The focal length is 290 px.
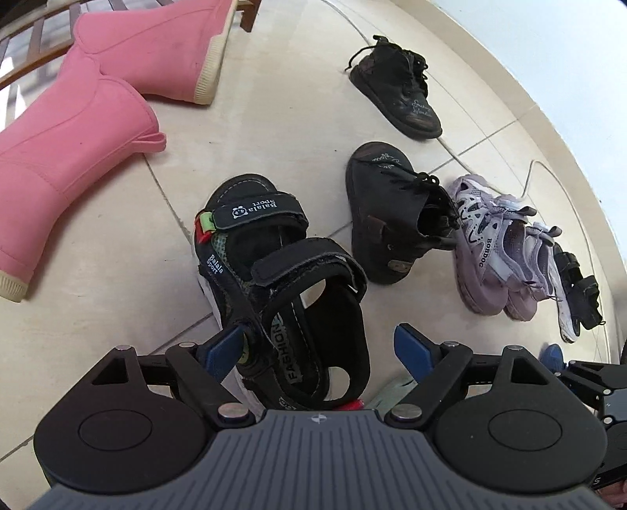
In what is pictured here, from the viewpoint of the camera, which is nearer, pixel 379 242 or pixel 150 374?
pixel 150 374

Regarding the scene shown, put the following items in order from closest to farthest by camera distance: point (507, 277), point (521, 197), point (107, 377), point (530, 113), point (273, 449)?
point (273, 449) < point (107, 377) < point (507, 277) < point (521, 197) < point (530, 113)

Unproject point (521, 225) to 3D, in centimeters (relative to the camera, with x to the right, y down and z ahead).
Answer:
(24.2, -4.0, 29.3)

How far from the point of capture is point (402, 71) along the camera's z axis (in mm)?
333

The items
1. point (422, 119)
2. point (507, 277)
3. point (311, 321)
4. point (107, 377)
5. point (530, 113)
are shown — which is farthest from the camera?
point (530, 113)

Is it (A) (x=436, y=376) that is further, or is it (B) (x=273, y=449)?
(A) (x=436, y=376)

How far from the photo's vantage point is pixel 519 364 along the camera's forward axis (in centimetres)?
7.7

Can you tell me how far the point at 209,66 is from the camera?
8.84 inches

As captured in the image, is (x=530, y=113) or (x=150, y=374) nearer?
(x=150, y=374)

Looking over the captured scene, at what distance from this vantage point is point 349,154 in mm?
328

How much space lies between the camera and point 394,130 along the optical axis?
0.383m

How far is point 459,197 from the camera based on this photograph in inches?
13.53

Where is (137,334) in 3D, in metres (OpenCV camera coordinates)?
(-0.136, 0.057, 0.183)

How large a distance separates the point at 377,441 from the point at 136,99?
26.9 centimetres

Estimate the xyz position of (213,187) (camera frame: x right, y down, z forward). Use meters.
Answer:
(-0.097, -0.064, 0.249)

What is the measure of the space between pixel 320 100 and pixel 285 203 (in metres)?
0.223

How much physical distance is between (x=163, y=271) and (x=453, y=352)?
207 millimetres

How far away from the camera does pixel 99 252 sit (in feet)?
0.620

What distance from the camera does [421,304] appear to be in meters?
0.290

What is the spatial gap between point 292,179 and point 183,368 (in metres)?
0.235

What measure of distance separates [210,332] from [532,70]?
1056mm

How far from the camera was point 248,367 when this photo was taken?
0.151 m

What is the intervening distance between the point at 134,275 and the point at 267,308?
0.418ft
